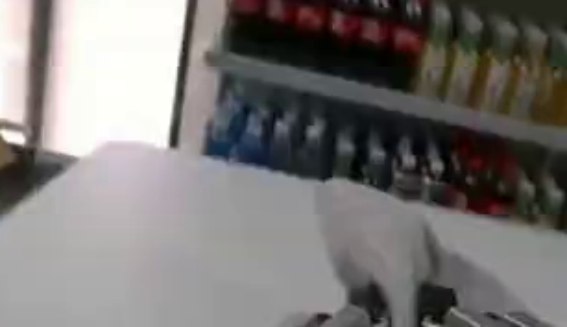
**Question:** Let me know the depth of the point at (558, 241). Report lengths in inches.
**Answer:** 23.1 inches

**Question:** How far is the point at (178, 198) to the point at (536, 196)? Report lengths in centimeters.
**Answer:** 109.3 centimeters

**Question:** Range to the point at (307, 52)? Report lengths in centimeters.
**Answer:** 134.4 centimeters

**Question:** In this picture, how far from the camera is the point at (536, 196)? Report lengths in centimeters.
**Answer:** 138.3 centimeters

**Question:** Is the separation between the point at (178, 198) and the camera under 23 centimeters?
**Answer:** nope

